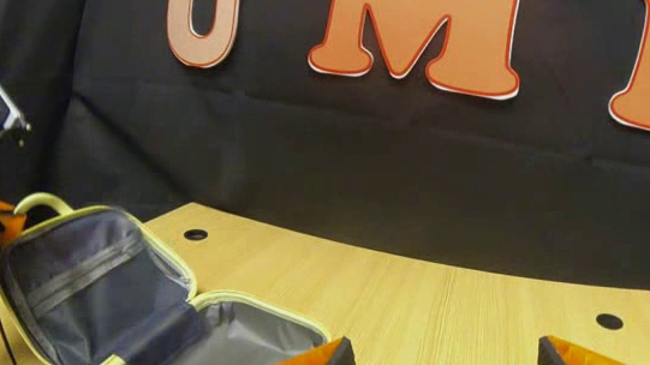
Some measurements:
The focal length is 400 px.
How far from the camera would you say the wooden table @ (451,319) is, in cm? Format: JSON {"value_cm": 57.5}
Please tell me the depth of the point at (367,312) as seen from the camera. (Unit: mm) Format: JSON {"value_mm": 587}
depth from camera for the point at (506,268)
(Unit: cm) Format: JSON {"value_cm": 67.4}
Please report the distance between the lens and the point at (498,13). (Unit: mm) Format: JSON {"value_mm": 505}
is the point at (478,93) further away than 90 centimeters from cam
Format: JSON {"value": false}
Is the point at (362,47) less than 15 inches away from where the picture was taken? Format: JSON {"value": false}
